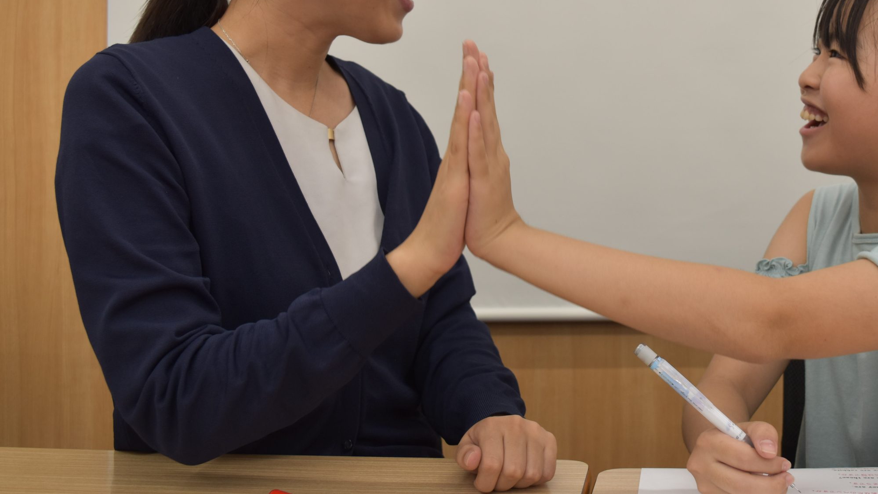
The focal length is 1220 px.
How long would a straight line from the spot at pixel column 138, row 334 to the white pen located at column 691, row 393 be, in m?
0.432 m

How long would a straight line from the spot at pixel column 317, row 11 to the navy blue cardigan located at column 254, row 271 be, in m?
0.267 m

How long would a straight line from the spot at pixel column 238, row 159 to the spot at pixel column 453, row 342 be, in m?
0.290 m

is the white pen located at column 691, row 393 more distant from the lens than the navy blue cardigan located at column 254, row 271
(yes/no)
no

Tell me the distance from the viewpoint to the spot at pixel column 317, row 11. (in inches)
46.8 in

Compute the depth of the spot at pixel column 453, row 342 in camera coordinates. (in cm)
121.8 cm

